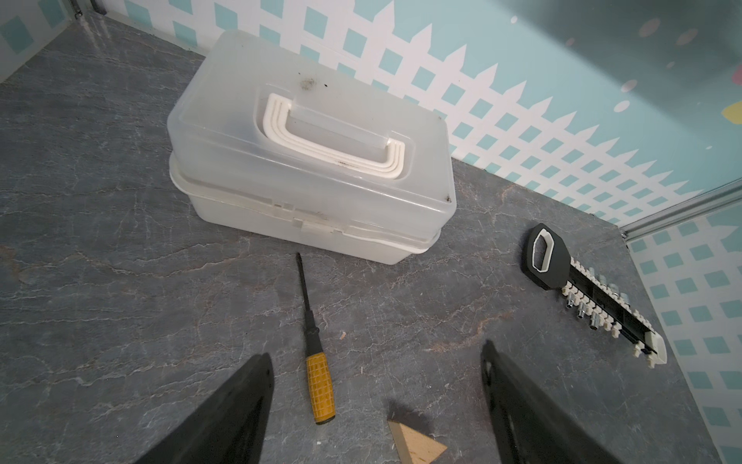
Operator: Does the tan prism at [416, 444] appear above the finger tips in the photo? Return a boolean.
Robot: false
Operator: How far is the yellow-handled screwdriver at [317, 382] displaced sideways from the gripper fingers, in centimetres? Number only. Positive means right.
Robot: -5.4
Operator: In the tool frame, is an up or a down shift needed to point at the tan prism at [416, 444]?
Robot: down
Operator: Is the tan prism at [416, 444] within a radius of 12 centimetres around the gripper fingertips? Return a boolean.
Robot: false
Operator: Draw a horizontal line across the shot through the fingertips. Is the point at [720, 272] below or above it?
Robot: above
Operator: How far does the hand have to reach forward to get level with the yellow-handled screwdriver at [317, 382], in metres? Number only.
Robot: 0.094
